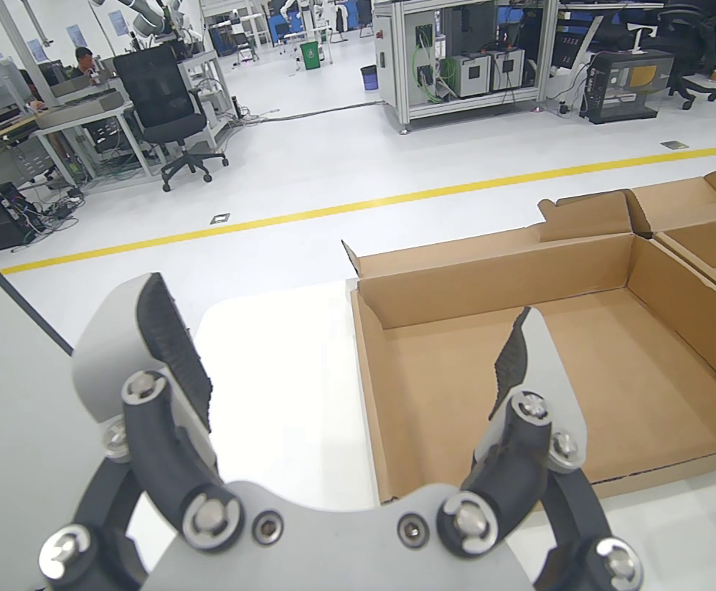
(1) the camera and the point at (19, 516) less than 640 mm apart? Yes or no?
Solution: Yes
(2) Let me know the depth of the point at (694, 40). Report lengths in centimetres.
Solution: 248.9 cm
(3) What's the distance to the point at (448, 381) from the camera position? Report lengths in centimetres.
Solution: 33.9 cm
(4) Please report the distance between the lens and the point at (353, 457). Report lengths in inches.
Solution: 12.2 in
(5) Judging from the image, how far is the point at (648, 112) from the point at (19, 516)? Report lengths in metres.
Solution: 3.707 m
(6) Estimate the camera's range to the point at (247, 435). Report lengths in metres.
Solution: 0.335 m
